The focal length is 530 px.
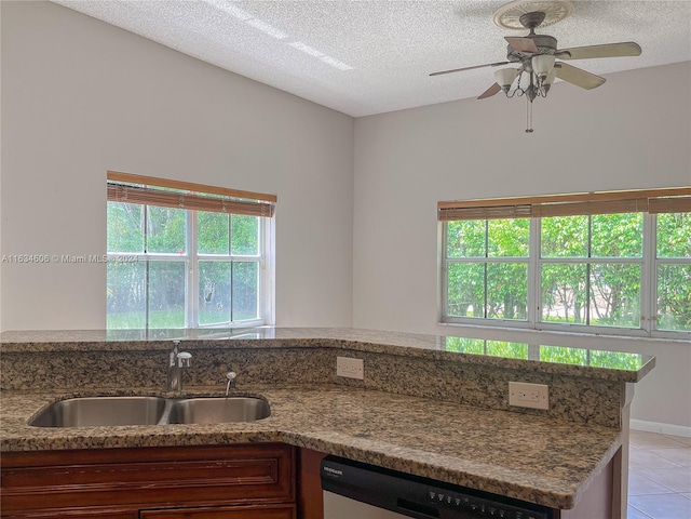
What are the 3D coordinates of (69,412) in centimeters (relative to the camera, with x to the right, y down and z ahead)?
(-99, 55, 192)

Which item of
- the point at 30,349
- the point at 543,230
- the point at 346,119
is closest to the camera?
the point at 30,349

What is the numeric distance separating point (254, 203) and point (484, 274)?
7.43 ft

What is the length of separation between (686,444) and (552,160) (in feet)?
8.02

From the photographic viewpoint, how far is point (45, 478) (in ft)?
4.85

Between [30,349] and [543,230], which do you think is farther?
[543,230]

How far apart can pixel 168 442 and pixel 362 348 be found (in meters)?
0.81

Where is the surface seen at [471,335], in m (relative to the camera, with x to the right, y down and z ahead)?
(1.20, 0.73, 5.10)

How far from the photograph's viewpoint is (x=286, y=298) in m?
5.00

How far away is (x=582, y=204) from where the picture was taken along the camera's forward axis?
14.9 ft

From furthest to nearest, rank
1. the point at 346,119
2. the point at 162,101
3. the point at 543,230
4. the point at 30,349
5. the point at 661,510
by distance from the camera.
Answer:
the point at 346,119 > the point at 543,230 > the point at 162,101 > the point at 661,510 > the point at 30,349

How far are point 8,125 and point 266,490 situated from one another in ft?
8.94

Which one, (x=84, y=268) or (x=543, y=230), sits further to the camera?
(x=543, y=230)

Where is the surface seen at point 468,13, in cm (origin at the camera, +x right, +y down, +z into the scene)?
(75, -150, 325)

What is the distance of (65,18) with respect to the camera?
10.9 ft

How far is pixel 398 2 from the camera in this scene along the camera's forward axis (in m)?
3.13

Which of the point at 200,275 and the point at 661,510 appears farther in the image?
the point at 200,275

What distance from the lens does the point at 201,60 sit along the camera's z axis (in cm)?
413

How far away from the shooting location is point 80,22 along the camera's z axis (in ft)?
11.2

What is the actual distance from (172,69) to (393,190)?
2.48 m

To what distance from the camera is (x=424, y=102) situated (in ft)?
17.0

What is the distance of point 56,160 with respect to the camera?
3.31m

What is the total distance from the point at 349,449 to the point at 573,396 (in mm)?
726
